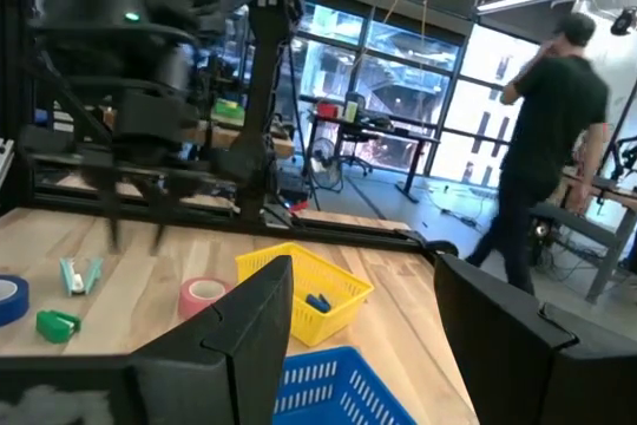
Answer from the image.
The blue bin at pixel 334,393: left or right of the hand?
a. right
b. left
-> b.
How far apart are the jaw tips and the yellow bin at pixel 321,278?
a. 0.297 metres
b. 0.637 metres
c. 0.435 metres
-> c.
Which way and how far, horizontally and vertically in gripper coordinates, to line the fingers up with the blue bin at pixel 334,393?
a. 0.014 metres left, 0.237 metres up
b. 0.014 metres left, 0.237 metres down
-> b.
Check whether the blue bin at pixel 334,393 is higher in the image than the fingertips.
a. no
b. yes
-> a.
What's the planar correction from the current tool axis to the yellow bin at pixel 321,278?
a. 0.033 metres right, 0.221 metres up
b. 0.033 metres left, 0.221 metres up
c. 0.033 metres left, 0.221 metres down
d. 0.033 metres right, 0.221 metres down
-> c.
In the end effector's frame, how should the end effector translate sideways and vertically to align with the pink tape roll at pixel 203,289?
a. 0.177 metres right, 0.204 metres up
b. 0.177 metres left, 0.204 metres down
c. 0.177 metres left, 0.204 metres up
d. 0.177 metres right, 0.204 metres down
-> b.
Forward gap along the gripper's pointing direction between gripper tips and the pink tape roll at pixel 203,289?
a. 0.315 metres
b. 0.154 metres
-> a.
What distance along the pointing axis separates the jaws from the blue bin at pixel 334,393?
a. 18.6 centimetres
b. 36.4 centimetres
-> a.
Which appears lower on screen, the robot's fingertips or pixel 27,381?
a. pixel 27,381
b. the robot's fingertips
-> a.
